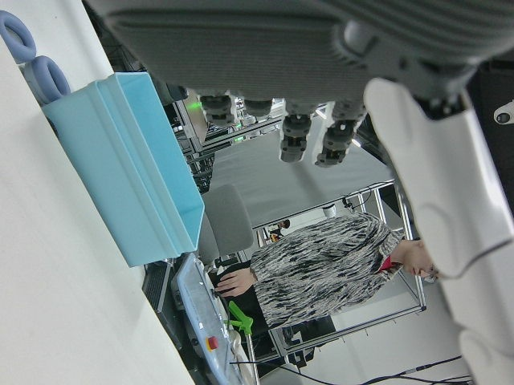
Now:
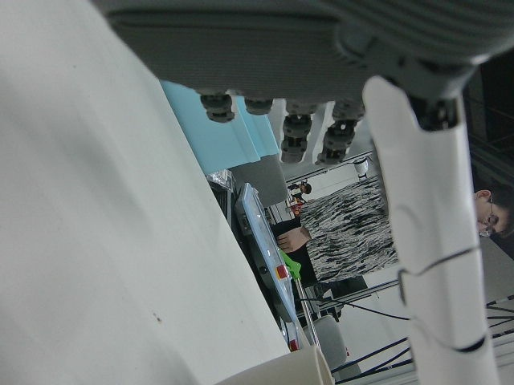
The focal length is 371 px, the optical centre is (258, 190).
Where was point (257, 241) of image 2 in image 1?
[188, 316]
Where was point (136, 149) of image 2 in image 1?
[47, 277]
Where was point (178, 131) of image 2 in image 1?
[104, 235]
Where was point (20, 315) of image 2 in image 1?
out of view
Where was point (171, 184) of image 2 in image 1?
[83, 295]
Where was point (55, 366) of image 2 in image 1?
out of view
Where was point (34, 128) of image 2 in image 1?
out of view
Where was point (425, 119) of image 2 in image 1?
on the gripper
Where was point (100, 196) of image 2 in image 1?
out of view
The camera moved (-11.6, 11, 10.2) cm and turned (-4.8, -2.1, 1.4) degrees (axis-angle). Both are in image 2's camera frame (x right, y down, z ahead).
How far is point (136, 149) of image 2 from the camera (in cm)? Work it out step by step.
Match in image 1: (47, 277)
Lens distortion: small
Corrected for the turn = (47, 277) rotated by (4.8, 2.1, -1.4) degrees = (70, 248)
Disparity in y = 248 − 149 = 99 px
Pixels from centre = 248 − 190 = 58 px
Depth = (focal length × move down − pixels from centre × move ahead) / disparity = (371 × 11 − 58 × 10.2) / 99 = (4081 − 591.6) / 99 = 3489.4 / 99 = 35.2 cm
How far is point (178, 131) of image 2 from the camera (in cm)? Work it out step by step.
Match in image 1: (104, 235)
Lens distortion: small
Corrected for the turn = (104, 235) rotated by (4.8, 2.1, -1.4) degrees = (121, 207)
Disparity in y = 207 − 131 = 76 px
Pixels from centre = 207 − 190 = 17 px
Depth = (focal length × move down − pixels from centre × move ahead) / disparity = (371 × 11 − 17 × 10.2) / 76 = (4081 − 173.4) / 76 = 3907.6 / 76 = 51.4 cm
